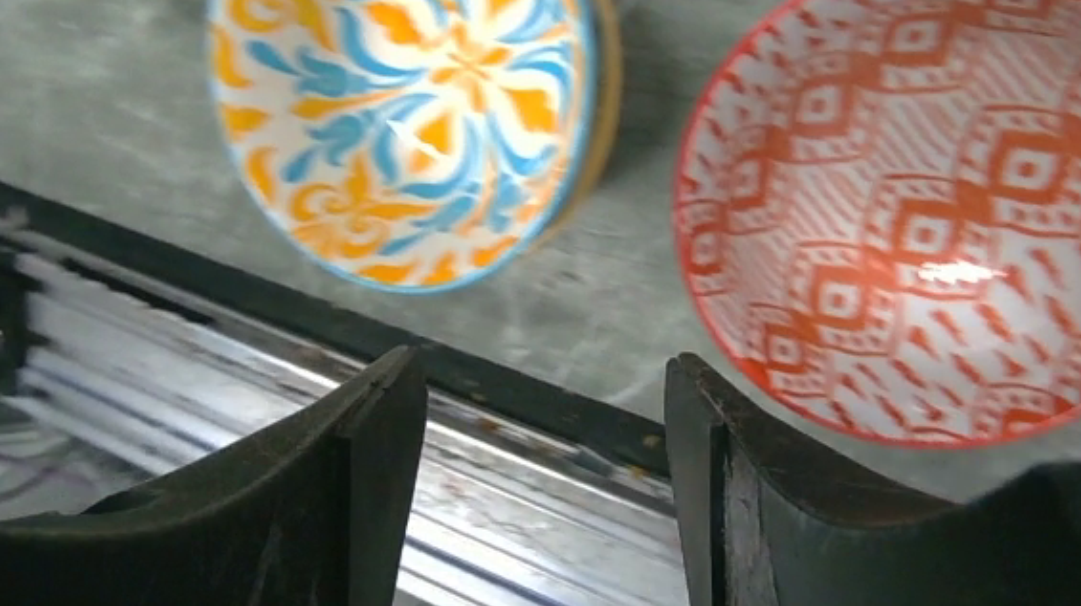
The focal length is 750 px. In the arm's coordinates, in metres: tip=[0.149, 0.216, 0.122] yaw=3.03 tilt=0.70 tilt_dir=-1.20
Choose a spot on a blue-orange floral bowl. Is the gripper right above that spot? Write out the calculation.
Blue-orange floral bowl: pixel (402, 14)
Spot straight below the gripper: (686, 240)
Gap right in the image ≈ -0.090 m
Gap up in the image ≈ 0.071 m
Image right, in the arm's axes = (cos(yaw), sin(yaw)) = (cos(3.03), sin(3.03)) = (-0.994, 0.111)
Image up, in the arm's axes = (-sin(yaw), cos(yaw)) = (-0.111, -0.994)
Move = gap right × image right + gap up × image up = -0.090 × (-0.994, 0.111) + 0.071 × (-0.111, -0.994) = (0.082, -0.081) m
Target = tip + move = (0.149, 0.216) + (0.082, -0.081) = (0.231, 0.135) m
Length of the move = √(0.082² + (-0.081)²) = 0.115 m
Lined up (within 0.02 m)? 0.115 ≥ 0.02, so no
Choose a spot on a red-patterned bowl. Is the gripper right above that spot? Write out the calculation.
Red-patterned bowl: pixel (923, 190)
Spot straight below the gripper: (686, 240)
Gap right in the image ≈ 0.070 m
Gap up in the image ≈ 0.024 m
Image right, in the arm's axes = (cos(yaw), sin(yaw)) = (cos(3.03), sin(3.03)) = (-0.994, 0.111)
Image up, in the arm's axes = (-sin(yaw), cos(yaw)) = (-0.111, -0.994)
Move = gap right × image right + gap up × image up = 0.070 × (-0.994, 0.111) + 0.024 × (-0.111, -0.994) = (-0.072, -0.016) m
Target = tip + move = (0.149, 0.216) + (-0.072, -0.016) = (0.077, 0.200) m
Length of the move = √((-0.072)² + (-0.016)²) = 0.074 m
Lined up (within 0.02 m)? 0.074 ≥ 0.02, so no
